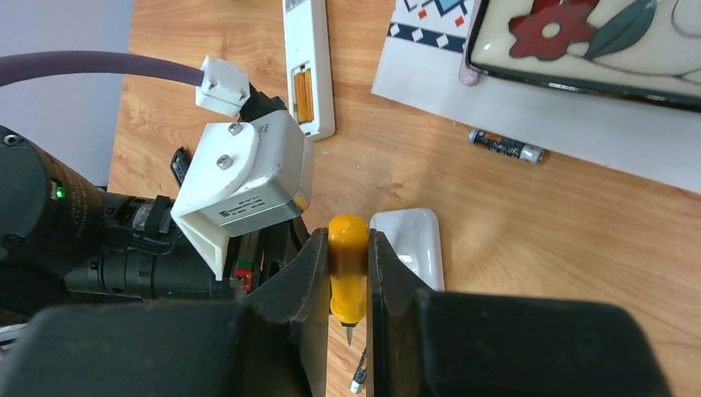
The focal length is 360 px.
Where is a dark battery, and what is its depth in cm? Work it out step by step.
Position in the image: (512, 148)
Edge pixels: (470, 135), (542, 157)
Size in pixels = √((542 - 470)² + (157 - 135)²) = 75 px
Real size ≈ 4.2 cm
Distance from the camera = focal length · real size / size in pixels = 360 · 4.2 / 75 = 20.2 cm
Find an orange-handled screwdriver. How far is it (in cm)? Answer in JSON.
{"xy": [349, 233], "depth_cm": 12.9}
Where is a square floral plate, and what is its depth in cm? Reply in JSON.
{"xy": [609, 47], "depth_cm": 16.4}
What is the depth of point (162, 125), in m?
0.513
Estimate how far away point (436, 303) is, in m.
0.034
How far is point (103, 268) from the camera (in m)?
0.177
